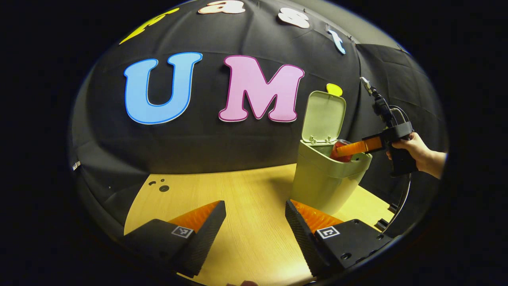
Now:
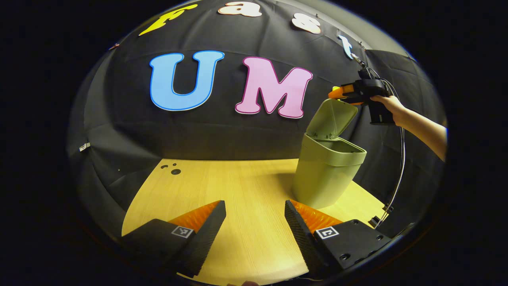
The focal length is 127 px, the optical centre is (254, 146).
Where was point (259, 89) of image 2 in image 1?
[245, 91]
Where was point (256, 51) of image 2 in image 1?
[239, 49]
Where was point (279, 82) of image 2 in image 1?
[267, 82]
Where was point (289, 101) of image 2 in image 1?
[279, 104]
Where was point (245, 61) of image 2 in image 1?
[226, 61]
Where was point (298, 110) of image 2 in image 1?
[291, 112]
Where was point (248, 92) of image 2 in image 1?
[232, 96]
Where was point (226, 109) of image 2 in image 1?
[210, 117]
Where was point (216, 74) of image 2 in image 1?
[195, 78]
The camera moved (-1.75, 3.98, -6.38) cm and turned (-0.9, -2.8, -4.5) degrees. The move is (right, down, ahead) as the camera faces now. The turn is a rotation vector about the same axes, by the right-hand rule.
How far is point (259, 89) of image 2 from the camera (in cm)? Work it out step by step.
In image 1: (245, 91)
Lens distortion: too large to triangulate
Depth ≈ 50.8 cm
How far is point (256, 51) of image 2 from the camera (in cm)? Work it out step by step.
In image 1: (239, 49)
Lens distortion: too large to triangulate
Depth ≈ 41.4 cm
